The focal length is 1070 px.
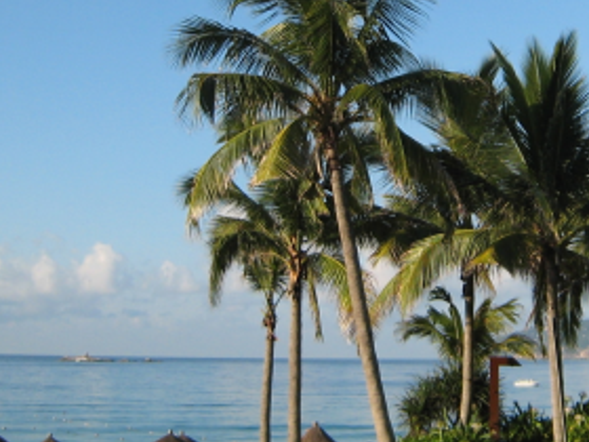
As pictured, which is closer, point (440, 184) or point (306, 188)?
point (440, 184)

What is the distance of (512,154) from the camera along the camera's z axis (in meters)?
19.8

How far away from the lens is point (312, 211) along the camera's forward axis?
81.4 ft

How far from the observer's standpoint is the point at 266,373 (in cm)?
2834

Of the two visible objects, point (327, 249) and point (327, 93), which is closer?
point (327, 93)

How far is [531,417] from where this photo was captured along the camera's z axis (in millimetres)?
23267

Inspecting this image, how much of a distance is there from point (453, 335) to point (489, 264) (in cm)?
1022

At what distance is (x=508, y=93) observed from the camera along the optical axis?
66.3 ft

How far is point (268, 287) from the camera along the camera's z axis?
91.7 feet

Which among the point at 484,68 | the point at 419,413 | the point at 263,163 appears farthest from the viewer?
the point at 419,413

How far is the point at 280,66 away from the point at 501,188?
16.6ft

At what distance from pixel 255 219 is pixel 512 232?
794 cm

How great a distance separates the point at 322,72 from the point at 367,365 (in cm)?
498

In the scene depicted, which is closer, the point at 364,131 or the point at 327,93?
the point at 327,93

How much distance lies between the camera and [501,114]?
20.0 m

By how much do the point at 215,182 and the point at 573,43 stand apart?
7.26 m

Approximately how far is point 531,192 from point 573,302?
5032mm

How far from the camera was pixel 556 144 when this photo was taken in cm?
1964

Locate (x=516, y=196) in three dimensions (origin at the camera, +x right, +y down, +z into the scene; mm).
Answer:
(4274, -458, 20335)

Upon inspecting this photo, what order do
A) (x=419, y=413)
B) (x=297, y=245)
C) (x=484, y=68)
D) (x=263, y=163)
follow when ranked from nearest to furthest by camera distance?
1. (x=263, y=163)
2. (x=484, y=68)
3. (x=297, y=245)
4. (x=419, y=413)

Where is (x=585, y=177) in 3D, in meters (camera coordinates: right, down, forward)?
(5.56, -0.81, 19.99)

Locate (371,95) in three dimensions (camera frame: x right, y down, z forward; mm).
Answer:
(1266, -2048, 17423)

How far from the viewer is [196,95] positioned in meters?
17.8
